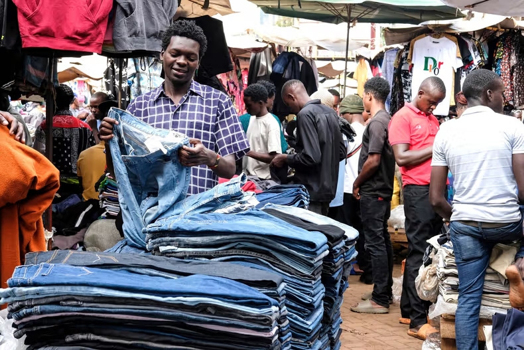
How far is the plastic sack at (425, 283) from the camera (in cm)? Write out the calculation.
Opposite edges: (430, 263), (430, 302)
True span ≈ 31.8 cm
Apparent span = 302 - 263 = 39 px
Focal length ≈ 610 px
Depth = focal length × true span / apparent span = 610 × 31.8 / 39 = 497.4 cm
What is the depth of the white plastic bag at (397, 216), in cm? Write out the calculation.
Opposite edges: (397, 205), (398, 229)
True span ≈ 34.6 cm
Apparent span = √((398 - 397)² + (229 - 205)²) = 24 px
Depth = focal length × true span / apparent span = 610 × 34.6 / 24 = 879.4 cm
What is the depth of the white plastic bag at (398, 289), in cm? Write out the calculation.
Opposite edges: (397, 277), (395, 303)
True span ≈ 32.3 cm
Apparent span = √((397 - 395)² + (303 - 277)²) = 26 px
Depth = focal length × true span / apparent span = 610 × 32.3 / 26 = 757.8 cm
